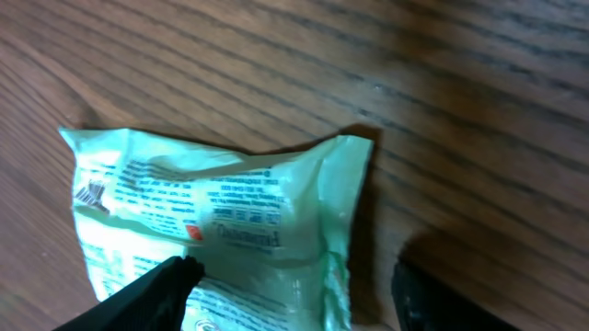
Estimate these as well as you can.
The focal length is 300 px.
Operator: Right or left: which way to slide the gripper toward the mint-green packet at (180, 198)?
Robot: Left.
Operator: How far ahead, along the approach direction, is the mint-green packet from the gripper fingers? Roughly is fine. Spell it out.
Robot: One centimetre.
Operator: Measure how far the mint-green packet sits above or below the gripper's centerline in the wrist view. Roughly is fine. Spell it out.
Robot: Up two centimetres.
